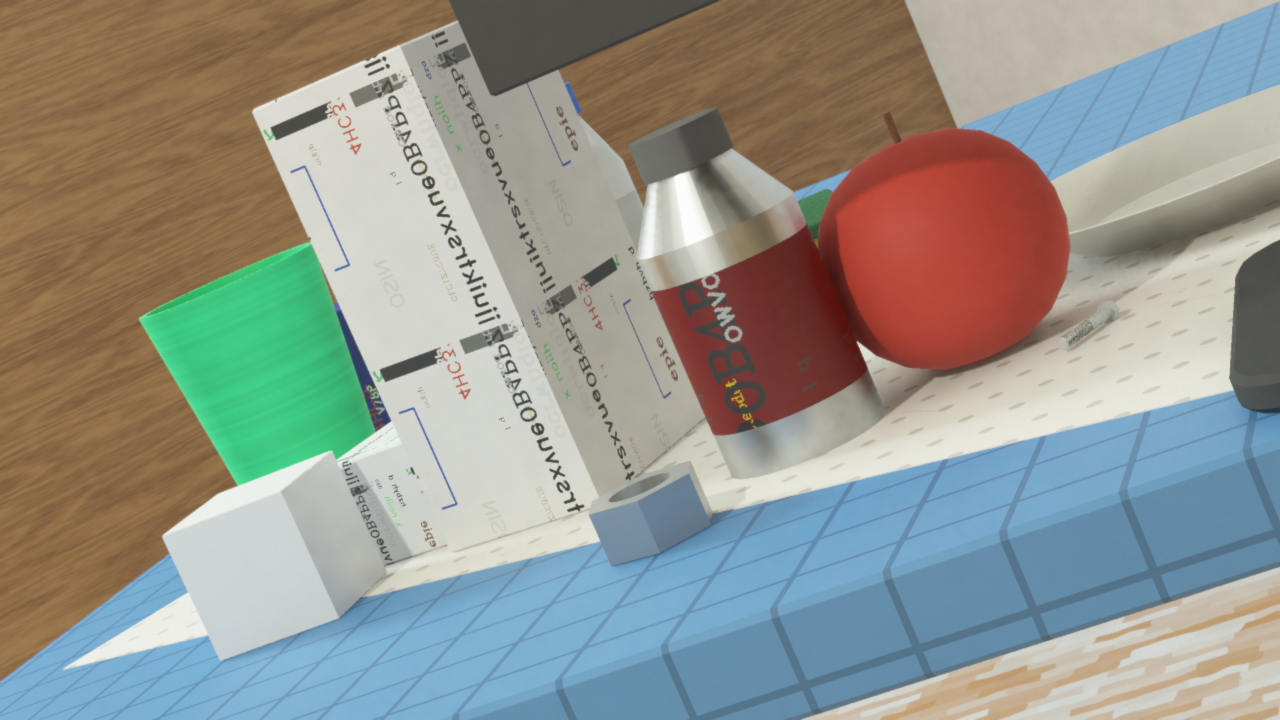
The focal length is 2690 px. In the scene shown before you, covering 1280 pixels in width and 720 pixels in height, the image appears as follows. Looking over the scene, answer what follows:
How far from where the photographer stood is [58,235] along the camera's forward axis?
398.0 centimetres

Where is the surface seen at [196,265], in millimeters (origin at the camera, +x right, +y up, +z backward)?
(-681, 145, -4123)

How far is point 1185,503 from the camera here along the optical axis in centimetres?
63.1

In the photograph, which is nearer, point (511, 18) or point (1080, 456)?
point (1080, 456)

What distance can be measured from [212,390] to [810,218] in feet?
0.880

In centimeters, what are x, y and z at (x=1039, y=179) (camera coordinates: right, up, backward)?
(12.4, 5.6, -83.6)

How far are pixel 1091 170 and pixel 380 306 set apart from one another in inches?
11.68

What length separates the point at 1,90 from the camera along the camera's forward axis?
12.990 feet

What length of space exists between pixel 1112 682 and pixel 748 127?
235.3 cm

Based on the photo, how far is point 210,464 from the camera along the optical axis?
4082 mm

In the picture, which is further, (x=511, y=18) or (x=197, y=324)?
(x=197, y=324)

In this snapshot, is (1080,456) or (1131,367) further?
(1131,367)

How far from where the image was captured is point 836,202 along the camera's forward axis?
843 millimetres

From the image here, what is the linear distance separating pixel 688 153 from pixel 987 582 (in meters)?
0.214

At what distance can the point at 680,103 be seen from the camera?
4.818 metres

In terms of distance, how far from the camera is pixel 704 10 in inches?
192.63

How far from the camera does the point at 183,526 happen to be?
2.940 feet
